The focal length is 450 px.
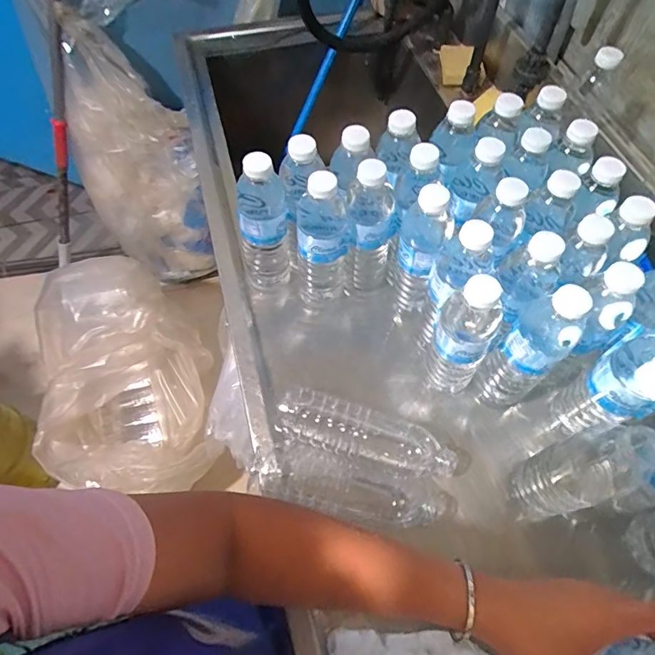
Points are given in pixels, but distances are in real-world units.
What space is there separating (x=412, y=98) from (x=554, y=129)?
62.3 centimetres

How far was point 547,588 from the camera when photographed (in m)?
0.339

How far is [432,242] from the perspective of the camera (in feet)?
1.624

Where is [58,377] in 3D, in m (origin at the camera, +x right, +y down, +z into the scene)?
(-0.647, 0.119, 1.071)

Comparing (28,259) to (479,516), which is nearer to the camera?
(479,516)

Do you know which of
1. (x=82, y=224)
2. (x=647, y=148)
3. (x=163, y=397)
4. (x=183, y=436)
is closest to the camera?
(x=647, y=148)

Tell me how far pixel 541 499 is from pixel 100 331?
1.091 metres

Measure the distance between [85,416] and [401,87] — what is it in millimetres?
1122

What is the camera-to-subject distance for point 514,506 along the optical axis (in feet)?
1.668

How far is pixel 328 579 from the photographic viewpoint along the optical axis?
1.131 feet

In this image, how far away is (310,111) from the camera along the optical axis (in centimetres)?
106.6

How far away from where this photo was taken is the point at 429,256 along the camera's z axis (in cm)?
50.6

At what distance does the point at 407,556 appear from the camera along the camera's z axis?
0.356 m

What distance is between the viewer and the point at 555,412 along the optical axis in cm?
56.0

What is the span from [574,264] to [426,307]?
177 mm

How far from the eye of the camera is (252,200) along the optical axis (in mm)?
548

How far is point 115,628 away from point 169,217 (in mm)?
1322

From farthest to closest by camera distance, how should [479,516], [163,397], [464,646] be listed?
[163,397], [479,516], [464,646]

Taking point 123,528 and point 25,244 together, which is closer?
point 123,528

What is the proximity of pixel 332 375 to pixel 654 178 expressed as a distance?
0.481 m

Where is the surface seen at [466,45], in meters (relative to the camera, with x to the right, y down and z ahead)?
(0.297, -0.605, 0.956)

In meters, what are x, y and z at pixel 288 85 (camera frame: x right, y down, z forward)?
(-0.091, -0.567, 1.045)

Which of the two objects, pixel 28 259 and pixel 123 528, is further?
pixel 28 259
